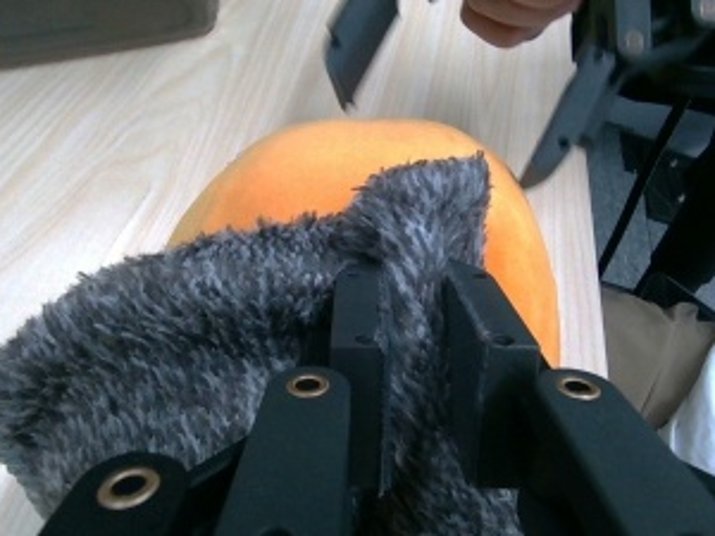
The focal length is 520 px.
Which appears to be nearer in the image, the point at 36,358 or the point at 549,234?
the point at 36,358

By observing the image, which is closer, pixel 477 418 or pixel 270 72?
pixel 477 418

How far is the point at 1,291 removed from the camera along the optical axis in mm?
208

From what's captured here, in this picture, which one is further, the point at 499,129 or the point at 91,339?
the point at 499,129

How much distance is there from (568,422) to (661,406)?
346 millimetres

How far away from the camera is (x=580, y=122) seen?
0.144 meters

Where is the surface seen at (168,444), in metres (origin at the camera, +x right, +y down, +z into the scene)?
(-0.033, 0.031, 0.091)

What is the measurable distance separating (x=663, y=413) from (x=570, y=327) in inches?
6.42

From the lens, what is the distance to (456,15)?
0.393 m

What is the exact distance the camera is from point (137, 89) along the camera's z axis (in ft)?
0.950

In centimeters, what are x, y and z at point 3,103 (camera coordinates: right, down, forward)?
(-18.2, -8.5, 26.7)

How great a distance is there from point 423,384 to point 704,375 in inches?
13.12

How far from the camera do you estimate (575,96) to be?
143mm

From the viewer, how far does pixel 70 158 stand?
253 millimetres

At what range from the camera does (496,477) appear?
0.254 ft

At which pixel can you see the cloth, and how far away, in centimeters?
(194, 306), 9.0 centimeters

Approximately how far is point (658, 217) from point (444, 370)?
1434 millimetres

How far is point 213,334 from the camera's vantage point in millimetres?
92

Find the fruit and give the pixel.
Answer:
(337, 175)
